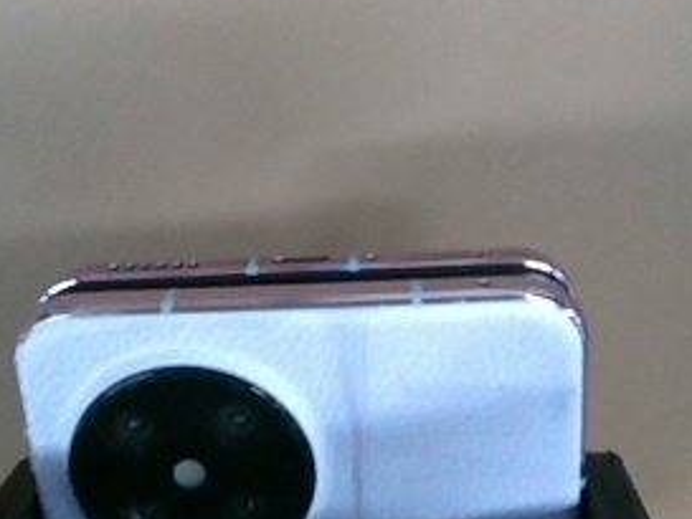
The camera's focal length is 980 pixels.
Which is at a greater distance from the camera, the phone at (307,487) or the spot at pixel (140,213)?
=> The spot at pixel (140,213)
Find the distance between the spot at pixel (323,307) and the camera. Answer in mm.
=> Approximately 124 millimetres
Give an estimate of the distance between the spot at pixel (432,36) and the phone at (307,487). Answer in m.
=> Approximately 0.092 metres
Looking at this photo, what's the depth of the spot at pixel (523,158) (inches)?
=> Approximately 7.6 inches
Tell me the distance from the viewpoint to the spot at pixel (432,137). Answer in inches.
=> Approximately 7.5 inches
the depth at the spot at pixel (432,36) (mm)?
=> Approximately 184 millimetres
